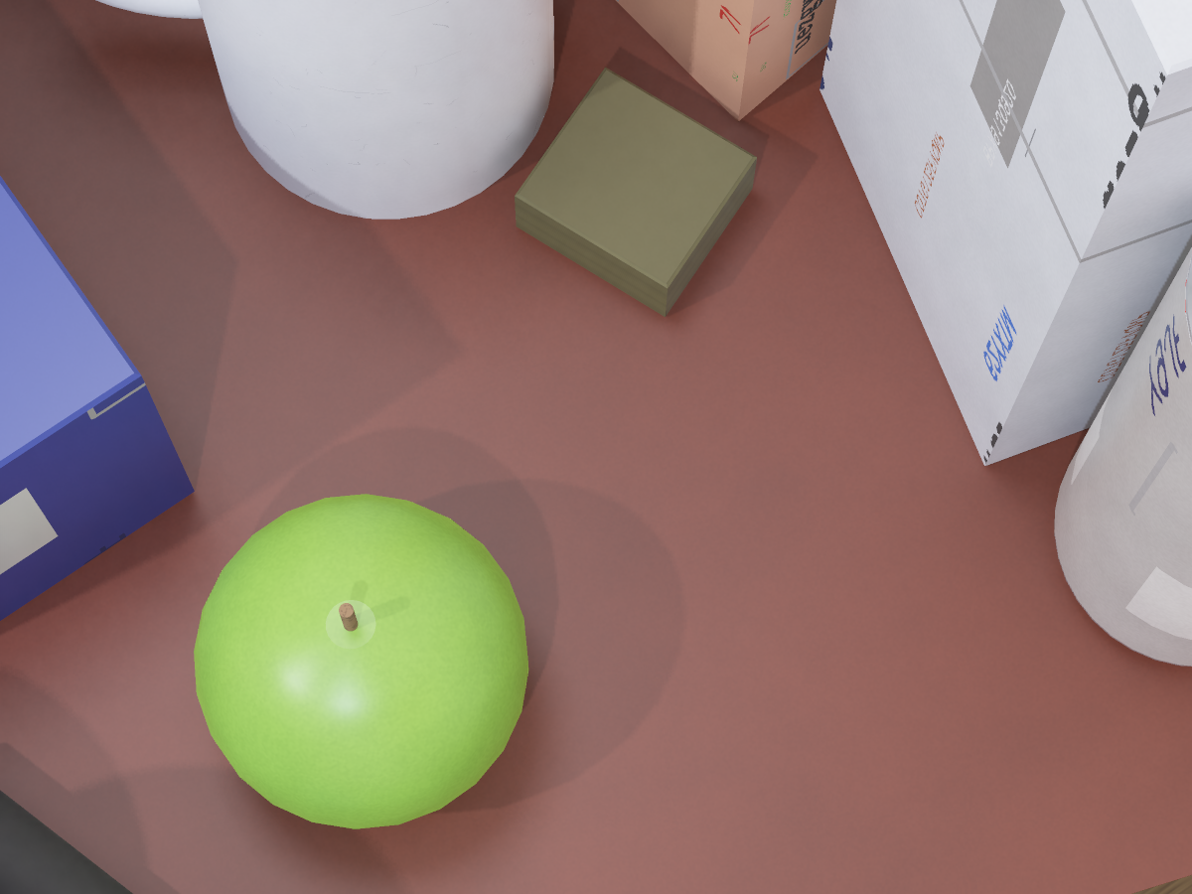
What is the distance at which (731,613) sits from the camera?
1.800 ft

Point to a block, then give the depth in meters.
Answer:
(635, 191), 0.555 meters

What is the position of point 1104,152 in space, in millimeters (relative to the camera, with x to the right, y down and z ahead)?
(74, -43, 420)

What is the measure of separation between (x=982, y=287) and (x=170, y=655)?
0.168 metres

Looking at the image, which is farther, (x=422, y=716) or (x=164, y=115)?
(x=164, y=115)

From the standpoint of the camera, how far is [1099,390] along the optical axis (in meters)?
0.534

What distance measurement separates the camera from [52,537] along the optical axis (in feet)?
1.727

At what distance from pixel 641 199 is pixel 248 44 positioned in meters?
0.087

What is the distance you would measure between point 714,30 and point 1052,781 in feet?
0.514

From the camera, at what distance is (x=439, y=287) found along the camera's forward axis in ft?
1.863

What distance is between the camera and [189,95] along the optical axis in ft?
1.902

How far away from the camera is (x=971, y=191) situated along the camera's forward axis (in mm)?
497

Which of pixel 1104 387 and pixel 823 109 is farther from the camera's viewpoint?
pixel 823 109

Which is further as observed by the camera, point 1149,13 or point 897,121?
point 897,121

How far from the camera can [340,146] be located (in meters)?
0.539

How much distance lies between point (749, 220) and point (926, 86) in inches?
3.06

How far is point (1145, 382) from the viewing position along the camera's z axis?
0.460m

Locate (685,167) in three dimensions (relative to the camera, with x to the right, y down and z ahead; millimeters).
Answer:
(17, -54, 557)
